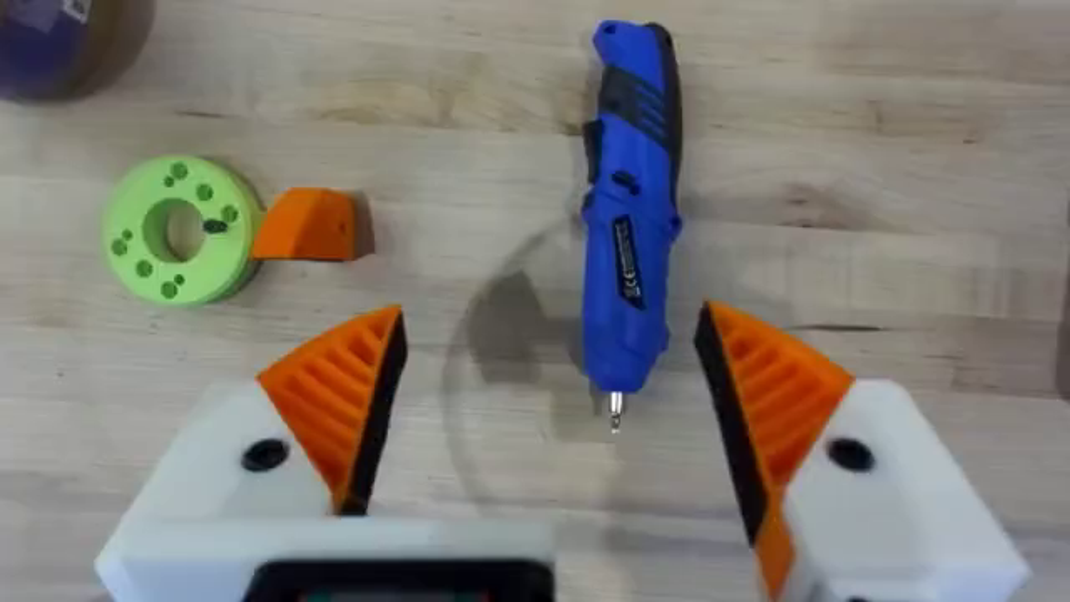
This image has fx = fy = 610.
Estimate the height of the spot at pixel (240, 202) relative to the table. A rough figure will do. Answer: 0.02 m
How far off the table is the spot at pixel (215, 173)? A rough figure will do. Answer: 0.02 m
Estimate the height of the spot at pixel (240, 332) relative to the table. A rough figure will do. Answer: 0.00 m
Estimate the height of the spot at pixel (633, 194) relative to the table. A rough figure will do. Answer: 0.04 m
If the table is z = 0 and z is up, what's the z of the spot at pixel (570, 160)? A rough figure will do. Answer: 0.00 m
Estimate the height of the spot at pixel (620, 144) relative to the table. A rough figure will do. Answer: 0.04 m
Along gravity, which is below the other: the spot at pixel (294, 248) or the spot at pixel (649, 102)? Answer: the spot at pixel (649, 102)
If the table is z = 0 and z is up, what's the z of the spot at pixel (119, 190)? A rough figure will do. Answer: 0.02 m
